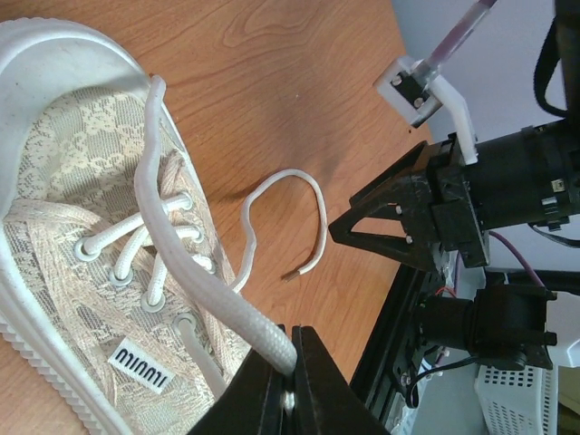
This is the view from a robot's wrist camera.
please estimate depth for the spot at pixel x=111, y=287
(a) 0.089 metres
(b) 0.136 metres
b
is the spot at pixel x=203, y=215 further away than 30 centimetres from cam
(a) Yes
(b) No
b
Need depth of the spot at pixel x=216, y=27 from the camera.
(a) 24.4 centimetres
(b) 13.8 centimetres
a
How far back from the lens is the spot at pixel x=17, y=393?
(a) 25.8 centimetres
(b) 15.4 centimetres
b
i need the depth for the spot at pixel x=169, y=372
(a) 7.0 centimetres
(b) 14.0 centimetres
b
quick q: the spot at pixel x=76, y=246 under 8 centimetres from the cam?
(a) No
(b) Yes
a
